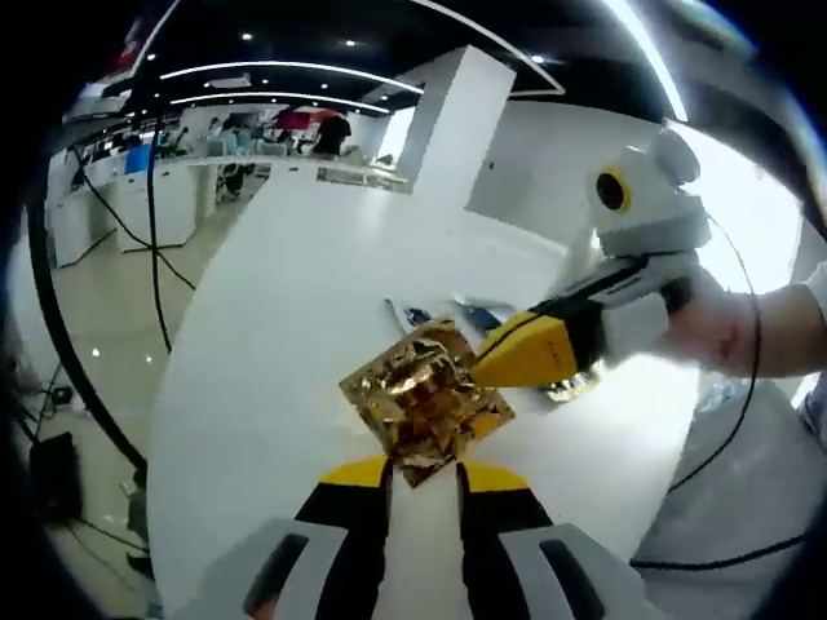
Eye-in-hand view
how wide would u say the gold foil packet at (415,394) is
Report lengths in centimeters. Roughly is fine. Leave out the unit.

5

